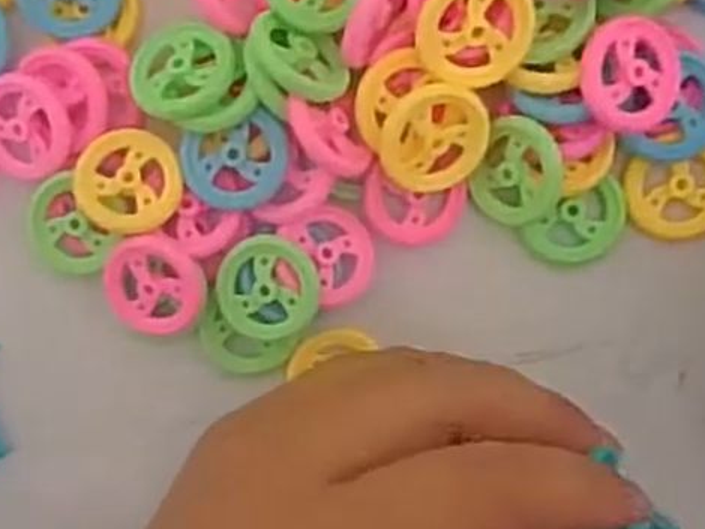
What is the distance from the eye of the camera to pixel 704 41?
30.3 cm

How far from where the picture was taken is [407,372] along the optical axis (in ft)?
0.737

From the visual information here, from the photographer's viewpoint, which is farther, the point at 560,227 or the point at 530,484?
the point at 560,227

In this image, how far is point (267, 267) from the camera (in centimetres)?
28.4

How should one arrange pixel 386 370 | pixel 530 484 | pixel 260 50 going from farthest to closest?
pixel 260 50 > pixel 386 370 > pixel 530 484

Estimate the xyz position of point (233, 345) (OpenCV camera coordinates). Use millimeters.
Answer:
(-35, 24, 296)

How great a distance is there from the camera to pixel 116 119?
28.7 centimetres

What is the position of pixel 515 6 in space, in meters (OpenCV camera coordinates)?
(0.040, -0.065, 0.274)

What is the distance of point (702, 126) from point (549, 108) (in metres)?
0.044

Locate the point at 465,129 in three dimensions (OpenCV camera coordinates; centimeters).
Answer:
(3.0, -3.6, 28.5)

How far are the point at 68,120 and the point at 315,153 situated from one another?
7.0 cm

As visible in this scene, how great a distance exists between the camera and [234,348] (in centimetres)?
29.6

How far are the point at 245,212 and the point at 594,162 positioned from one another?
0.098m

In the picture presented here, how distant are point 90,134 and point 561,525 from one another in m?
0.165

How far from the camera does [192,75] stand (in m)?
0.275

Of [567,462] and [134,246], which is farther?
[134,246]

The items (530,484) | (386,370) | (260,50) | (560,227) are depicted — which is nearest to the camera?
(530,484)

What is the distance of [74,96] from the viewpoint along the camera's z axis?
28.3 cm

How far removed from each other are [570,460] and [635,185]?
0.385 feet

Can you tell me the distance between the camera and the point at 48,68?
0.281 m

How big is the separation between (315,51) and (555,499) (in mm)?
137

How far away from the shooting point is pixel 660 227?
30.3 cm
